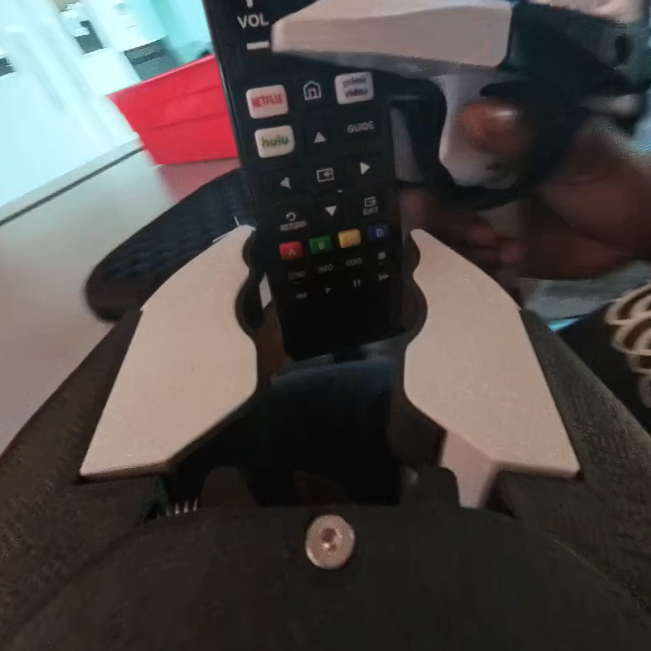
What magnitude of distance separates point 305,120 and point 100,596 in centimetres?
9.9

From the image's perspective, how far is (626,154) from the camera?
13.2cm

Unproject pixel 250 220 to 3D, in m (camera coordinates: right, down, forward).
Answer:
(-0.045, -0.065, 0.240)

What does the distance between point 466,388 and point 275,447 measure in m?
0.090

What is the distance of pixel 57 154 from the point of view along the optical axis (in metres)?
4.298

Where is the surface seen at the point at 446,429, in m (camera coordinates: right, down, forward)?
(0.020, 0.016, 0.070)

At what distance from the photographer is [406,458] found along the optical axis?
0.265 feet

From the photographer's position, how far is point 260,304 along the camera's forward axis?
10.5 cm

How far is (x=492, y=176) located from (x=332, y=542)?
109 mm

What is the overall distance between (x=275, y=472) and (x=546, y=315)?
12.0 centimetres

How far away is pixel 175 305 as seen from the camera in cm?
9.4

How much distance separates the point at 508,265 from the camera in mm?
158

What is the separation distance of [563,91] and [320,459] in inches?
5.24

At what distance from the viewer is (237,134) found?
101mm

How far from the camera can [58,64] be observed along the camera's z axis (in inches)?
162.29

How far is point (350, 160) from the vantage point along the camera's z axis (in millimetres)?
107

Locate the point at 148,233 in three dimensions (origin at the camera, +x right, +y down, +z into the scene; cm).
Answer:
(-12.4, -6.6, 28.0)

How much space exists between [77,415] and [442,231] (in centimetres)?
12.6
